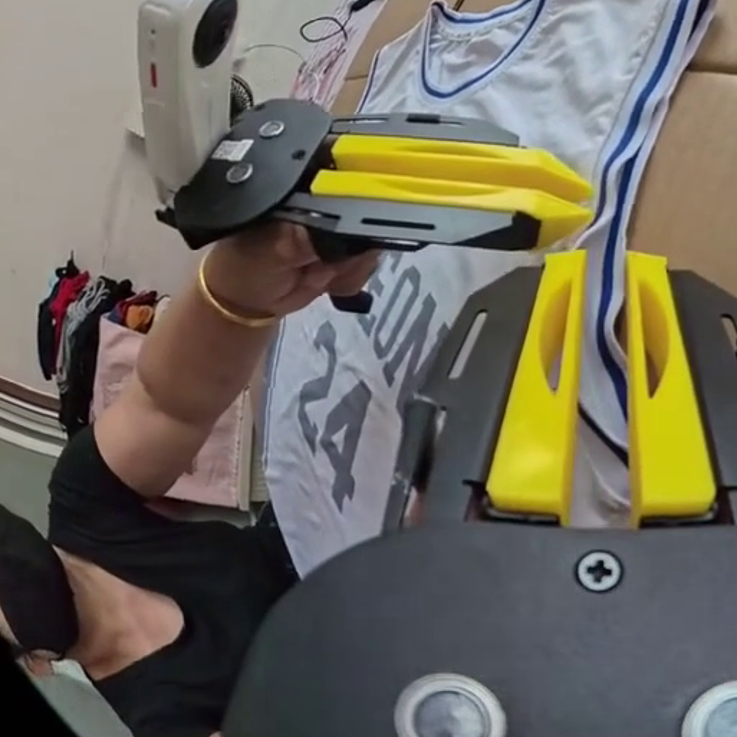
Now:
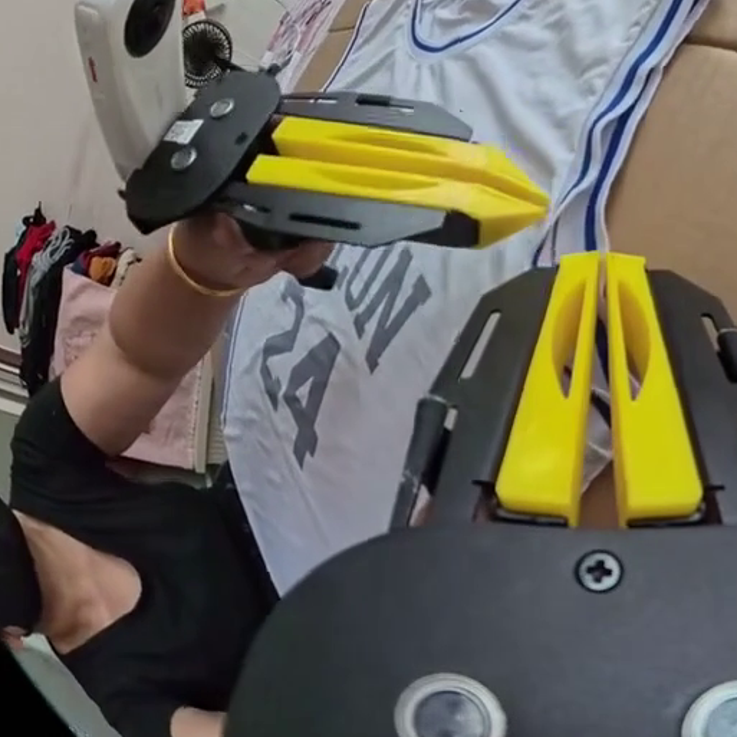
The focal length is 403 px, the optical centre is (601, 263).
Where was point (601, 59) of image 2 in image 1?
[605, 95]
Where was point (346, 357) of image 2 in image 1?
[378, 404]
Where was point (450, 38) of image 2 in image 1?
[458, 82]
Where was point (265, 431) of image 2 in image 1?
[304, 474]
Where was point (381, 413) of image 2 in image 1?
hidden
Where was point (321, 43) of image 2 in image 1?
[338, 91]
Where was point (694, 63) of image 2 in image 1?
[699, 92]
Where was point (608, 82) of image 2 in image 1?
[614, 119]
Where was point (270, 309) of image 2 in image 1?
[305, 355]
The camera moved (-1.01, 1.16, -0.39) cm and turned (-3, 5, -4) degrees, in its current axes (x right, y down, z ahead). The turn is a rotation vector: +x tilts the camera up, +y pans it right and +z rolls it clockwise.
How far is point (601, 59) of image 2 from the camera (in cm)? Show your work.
In image 1: (605, 95)
Lens distortion: too large to triangulate
Depth ≈ 22.2 cm
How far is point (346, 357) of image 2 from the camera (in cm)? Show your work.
In image 1: (378, 404)
Lens distortion: too large to triangulate
Depth ≈ 28.1 cm
